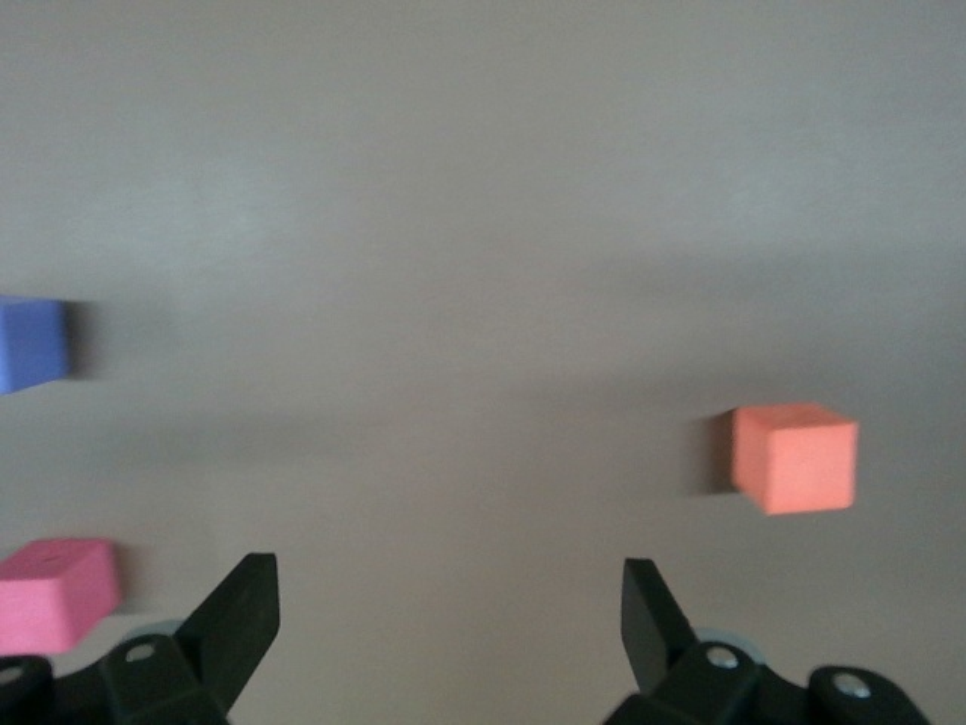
**Question:** Of the block @ (793,464) and the purple cube @ (32,323), how many sit further left in the photo than the purple cube @ (32,323): one or none?
A. one
B. none
**Answer:** B.

**Question:** Would the purple cube @ (32,323) have to move leftward in the image to sit directly above or below the block @ (793,464)?
A. yes
B. no
**Answer:** B.

